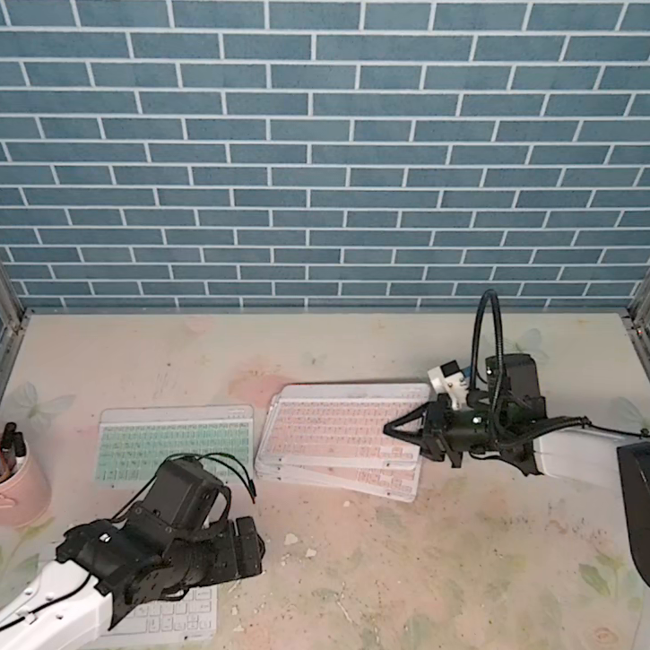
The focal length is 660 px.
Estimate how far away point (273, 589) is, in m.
0.902
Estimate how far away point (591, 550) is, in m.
0.943
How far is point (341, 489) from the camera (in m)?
0.993
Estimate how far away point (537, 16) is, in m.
0.866
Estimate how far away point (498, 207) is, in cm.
109.7
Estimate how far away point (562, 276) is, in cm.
122.0
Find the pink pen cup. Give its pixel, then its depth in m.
(22, 498), 0.907 m
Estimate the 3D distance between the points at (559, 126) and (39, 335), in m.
0.943
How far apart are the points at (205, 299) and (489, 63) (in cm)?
63.0
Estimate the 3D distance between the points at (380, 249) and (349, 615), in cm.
61.6
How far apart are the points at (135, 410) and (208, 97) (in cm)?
50.1
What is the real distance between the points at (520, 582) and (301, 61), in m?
0.776
